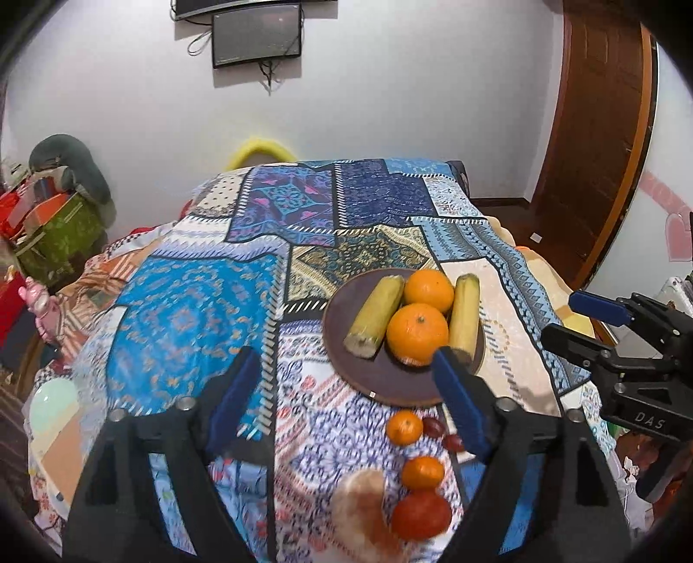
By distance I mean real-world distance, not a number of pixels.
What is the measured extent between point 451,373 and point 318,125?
1.354 meters

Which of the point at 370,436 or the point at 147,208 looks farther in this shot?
the point at 147,208

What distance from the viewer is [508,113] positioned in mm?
1325

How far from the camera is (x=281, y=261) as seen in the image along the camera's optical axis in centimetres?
38.6

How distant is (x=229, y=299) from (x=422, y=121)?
1.444 metres

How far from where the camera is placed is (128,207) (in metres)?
1.062

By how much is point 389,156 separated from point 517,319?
129.8cm

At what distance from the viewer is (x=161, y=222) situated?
120.3 cm

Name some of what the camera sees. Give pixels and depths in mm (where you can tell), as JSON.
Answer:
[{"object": "red-orange round fruit", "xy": [421, 516]}, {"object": "blue patchwork-print bedspread", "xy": [191, 312], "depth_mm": 285}, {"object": "round dark brown plate", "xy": [381, 381], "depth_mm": 258}]

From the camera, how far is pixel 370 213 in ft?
1.681

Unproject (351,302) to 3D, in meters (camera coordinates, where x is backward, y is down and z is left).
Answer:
(-0.328, 0.029, -0.004)

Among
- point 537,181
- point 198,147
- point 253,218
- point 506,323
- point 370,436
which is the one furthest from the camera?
point 537,181

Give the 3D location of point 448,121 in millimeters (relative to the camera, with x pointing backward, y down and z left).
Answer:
(-1311, -941, -606)

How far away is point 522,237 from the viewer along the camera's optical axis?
160.8 centimetres

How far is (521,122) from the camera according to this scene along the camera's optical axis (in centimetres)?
139.7

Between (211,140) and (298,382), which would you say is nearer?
(298,382)

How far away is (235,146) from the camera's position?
1.108m

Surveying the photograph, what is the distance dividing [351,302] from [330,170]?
416 mm
